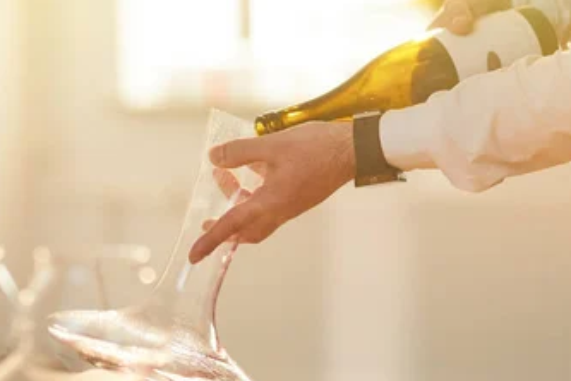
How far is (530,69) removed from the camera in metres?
1.47

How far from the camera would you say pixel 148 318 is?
3.02 ft

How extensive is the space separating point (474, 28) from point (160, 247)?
2.39m

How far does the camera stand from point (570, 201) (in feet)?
12.0

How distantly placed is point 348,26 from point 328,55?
0.32ft

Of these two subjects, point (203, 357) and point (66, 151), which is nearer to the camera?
point (203, 357)

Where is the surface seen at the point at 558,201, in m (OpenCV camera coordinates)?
(0.70, 0.03, 3.67)

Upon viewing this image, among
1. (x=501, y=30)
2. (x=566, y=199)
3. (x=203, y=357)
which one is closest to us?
(x=203, y=357)

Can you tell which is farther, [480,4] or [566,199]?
[566,199]

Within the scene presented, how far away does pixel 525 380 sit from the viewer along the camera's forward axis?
12.2 feet

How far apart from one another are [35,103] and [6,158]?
198mm

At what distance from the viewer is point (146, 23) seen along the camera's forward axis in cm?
408

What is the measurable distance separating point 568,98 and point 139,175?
8.68 ft

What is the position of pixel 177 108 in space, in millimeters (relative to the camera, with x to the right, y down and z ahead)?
(-302, -227, 3956)

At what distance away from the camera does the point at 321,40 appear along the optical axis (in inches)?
155

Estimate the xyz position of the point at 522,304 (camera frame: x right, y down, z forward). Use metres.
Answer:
(0.62, 0.30, 3.71)

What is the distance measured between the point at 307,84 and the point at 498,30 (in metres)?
2.18

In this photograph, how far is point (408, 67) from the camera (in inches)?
73.3

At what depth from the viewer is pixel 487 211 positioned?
3.72 m

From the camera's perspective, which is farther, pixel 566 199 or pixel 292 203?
pixel 566 199

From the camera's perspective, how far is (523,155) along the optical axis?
1.53 metres

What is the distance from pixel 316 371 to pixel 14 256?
36.5 inches

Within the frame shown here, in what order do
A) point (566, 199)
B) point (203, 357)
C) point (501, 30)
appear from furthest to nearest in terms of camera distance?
point (566, 199) > point (501, 30) > point (203, 357)
